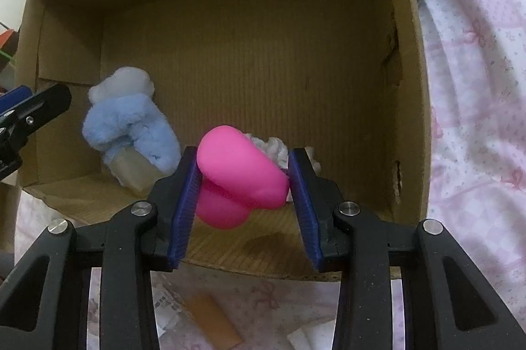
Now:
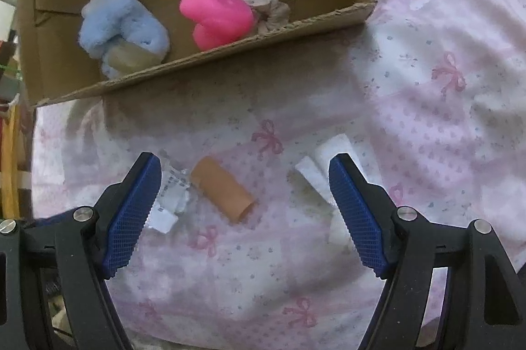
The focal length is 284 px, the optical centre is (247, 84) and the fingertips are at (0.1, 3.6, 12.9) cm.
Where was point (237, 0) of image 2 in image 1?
[265, 161]
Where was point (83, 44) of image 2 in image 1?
[86, 136]
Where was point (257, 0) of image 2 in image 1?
[289, 159]
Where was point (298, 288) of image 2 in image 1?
out of view
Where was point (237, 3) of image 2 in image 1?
[264, 169]
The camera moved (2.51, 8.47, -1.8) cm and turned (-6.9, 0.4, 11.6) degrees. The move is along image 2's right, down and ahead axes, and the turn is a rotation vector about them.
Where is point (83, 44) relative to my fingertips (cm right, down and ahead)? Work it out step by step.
Match in image 1: (86, 136)
Lens distortion: too large to triangulate
Depth by eye: about 23.7 cm
Right of the camera: about -15.7 cm
Down from the camera: about -3.8 cm
From the fingertips = (right, down, depth) - fingertips = (-15.7, -3.8, 23.7) - (0.1, 3.6, 12.9) = (-15.8, -7.4, 10.8) cm
Between the fingers? no
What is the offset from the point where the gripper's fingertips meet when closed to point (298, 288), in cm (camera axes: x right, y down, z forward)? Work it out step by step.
Match in image 1: out of view, so can't triangulate
Depth by eye: about 14.4 cm
Right of the camera: about 3.3 cm
Down from the camera: about 13.0 cm
From the fingertips = (right, down, depth) - fingertips = (3.3, 13.0, 14.4) - (0.1, 3.6, 12.9) = (3.2, 9.4, 1.5) cm
Between the fingers? no
